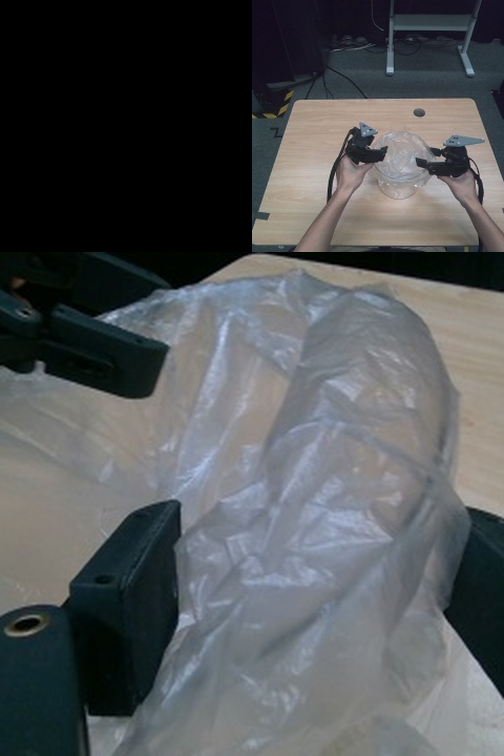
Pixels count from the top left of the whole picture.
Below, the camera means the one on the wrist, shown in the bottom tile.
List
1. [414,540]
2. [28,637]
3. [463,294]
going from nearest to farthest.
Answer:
[28,637] < [414,540] < [463,294]

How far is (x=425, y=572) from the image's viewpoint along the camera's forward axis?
8.5 cm

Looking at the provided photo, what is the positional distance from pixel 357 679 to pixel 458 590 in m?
0.03

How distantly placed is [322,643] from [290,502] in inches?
1.14

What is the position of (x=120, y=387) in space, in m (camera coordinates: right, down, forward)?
(-0.047, -0.042, 0.166)

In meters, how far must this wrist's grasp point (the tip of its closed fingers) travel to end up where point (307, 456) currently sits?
0.02

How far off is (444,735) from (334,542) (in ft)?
0.53

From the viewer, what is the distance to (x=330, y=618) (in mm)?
77

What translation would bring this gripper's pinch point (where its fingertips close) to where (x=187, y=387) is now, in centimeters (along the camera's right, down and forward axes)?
(-4.0, -5.4, 7.5)

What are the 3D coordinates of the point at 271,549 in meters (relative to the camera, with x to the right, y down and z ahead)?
(0.004, 0.009, 0.088)

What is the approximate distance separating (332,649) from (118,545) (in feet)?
0.13

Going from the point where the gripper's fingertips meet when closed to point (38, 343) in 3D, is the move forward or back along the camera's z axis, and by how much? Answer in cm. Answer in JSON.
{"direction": "forward", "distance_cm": 4.0}

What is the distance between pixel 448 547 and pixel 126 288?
0.19 m

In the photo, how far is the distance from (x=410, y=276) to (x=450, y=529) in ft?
5.16

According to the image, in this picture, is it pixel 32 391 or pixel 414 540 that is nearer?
pixel 414 540

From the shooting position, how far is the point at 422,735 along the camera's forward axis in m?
0.20

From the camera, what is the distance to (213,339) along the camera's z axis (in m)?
0.18

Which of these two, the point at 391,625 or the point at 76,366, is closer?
the point at 391,625

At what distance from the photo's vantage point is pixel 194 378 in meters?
0.18

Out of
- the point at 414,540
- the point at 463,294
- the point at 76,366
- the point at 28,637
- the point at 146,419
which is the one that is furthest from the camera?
the point at 463,294

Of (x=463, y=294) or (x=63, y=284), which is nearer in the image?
(x=63, y=284)

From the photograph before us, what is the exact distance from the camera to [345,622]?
0.252ft

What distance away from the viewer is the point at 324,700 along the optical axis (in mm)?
76

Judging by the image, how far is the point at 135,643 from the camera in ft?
0.24

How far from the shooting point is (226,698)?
0.253ft

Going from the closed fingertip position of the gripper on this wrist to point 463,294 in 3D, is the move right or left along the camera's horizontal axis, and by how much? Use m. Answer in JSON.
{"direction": "right", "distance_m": 0.192}

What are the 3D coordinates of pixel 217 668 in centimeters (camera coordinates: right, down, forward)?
(-0.6, 2.8, 7.9)
